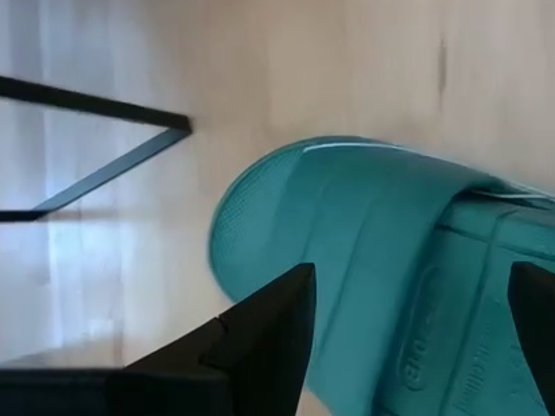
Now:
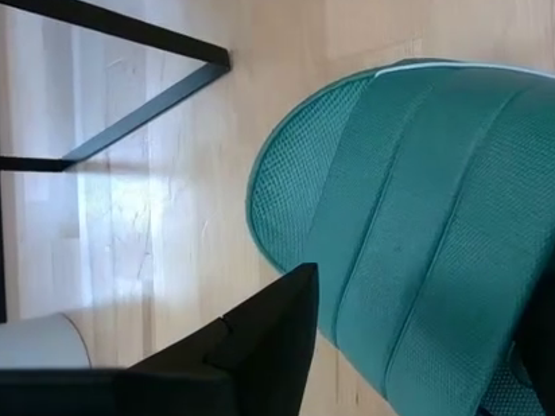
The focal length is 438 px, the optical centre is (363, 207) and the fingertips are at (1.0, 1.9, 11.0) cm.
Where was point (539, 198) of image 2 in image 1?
[404, 247]
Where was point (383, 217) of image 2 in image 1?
[309, 259]
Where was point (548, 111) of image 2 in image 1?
[413, 184]
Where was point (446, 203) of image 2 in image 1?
[350, 249]
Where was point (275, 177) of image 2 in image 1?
[231, 226]
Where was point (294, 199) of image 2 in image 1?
[246, 245]
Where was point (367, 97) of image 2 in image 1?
[298, 166]
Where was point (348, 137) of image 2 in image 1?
[285, 196]
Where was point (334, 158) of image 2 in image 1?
[276, 212]
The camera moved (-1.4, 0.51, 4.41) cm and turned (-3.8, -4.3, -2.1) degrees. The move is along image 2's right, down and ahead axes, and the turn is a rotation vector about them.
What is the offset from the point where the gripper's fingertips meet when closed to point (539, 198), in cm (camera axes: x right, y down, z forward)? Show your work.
Same point in image 1: (404, 247)
Lens distortion: small
With the camera's turn undone = (404, 247) rotated by (3.8, 4.3, 2.1) degrees = (436, 220)
Shift in x = 436 - 539 = -103 px
Pixels from centre = 436 - 363 = 73 px
Depth = (focal length * move right - pixels from centre * move ahead) / shift = (438 * (-1.4) - 73 * 4.41) / (-103) = (-613.2 - 321.93) / (-103) = -935.13 / (-103) = 9.1 cm
Right of the camera = (x - centre x) * depth / focal length = (539 - 363) * 9.1 / 438 = 3.7 cm
Down from the camera = (y - centre y) * depth / focal length = (198 - 207) * 9.1 / 438 = -0.2 cm
From the fingertips = (right, down, depth) - fingertips = (3.7, -0.2, 9.1) - (1.0, 1.9, 11.0) = (2.7, -2.1, -1.9) cm
Would closing now pinch that exact spot? no
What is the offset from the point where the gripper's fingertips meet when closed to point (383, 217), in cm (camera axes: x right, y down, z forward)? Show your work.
Same point in image 1: (309, 259)
Lens distortion: small
With the camera's turn undone = (309, 259) rotated by (3.8, 4.3, 2.1) degrees = (341, 228)
Shift in x = 341 - 383 = -42 px
Pixels from centre = 341 - 363 = -22 px
Depth = (focal length * move right - pixels from centre * move ahead) / shift = (438 * (-1.4) - (-22) * 4.41) / (-42) = (-613.2 - (-97.02)) / (-42) = -516.18 / (-42) = 12.3 cm
Right of the camera = (x - centre x) * depth / focal length = (383 - 363) * 12.3 / 438 = 0.6 cm
Down from the camera = (y - centre y) * depth / focal length = (217 - 207) * 12.3 / 438 = 0.3 cm
From the fingertips = (right, down, depth) - fingertips = (0.6, 0.3, 12.3) - (1.0, 1.9, 11.0) = (-0.4, -1.6, 1.3) cm
Would closing now pinch that exact spot? no
